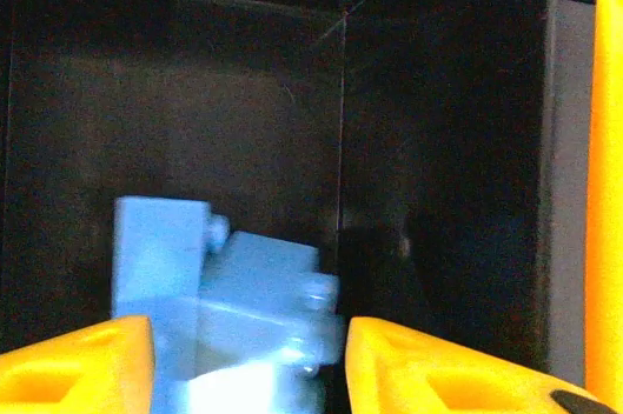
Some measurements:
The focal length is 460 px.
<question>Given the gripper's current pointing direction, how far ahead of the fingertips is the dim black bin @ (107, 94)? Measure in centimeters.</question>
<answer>Approx. 5.9 centimeters</answer>
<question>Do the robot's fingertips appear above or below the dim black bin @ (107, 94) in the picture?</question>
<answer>Below</answer>
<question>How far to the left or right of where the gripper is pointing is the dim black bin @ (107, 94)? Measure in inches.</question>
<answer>1.6 inches to the left</answer>
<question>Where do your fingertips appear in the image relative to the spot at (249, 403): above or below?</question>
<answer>Above</answer>
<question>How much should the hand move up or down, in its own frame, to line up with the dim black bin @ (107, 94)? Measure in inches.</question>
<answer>1.3 inches up</answer>
